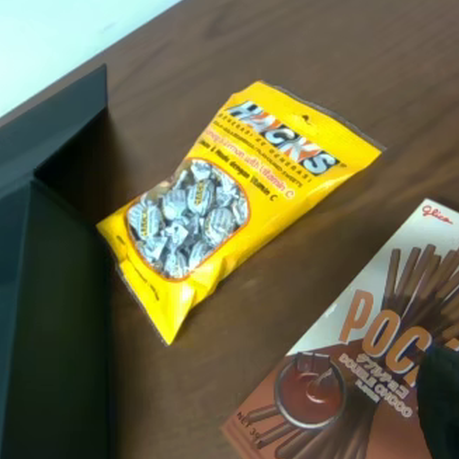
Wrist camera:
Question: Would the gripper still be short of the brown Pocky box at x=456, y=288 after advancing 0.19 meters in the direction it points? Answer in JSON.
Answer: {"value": false}

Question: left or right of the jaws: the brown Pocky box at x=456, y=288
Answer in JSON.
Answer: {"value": "right"}

